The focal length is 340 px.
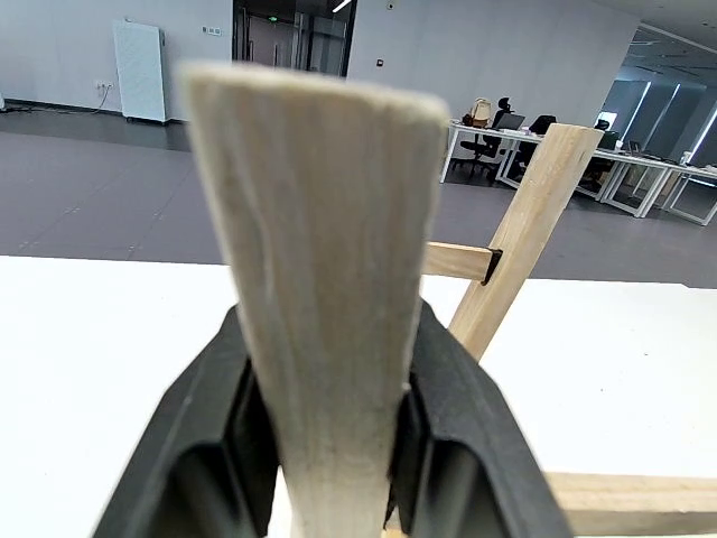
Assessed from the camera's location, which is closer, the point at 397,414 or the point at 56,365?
the point at 397,414

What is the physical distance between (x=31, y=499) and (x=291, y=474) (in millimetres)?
208

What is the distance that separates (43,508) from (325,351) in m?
0.226

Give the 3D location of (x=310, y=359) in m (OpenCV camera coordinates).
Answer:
(-0.007, 0.013, 0.057)

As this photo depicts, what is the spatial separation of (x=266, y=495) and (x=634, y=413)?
1.297 ft

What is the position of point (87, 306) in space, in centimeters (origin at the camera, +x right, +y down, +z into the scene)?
(-23.9, 2.2, 30.5)

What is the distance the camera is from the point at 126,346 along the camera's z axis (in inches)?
10.87

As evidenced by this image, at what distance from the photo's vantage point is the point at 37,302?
297 millimetres

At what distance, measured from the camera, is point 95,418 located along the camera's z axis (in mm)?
222

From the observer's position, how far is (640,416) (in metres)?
0.321

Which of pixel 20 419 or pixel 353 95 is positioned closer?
pixel 353 95

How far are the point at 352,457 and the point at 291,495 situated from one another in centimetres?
1.9

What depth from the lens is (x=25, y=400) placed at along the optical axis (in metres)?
0.223

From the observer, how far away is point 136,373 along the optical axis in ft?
0.844

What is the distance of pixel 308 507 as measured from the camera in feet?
0.241

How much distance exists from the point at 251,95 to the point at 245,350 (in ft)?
0.136

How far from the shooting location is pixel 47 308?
0.293 meters

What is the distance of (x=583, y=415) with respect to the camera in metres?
0.309

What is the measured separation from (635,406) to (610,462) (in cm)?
9.9

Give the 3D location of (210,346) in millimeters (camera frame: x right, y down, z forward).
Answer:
(-27, 12, 63)
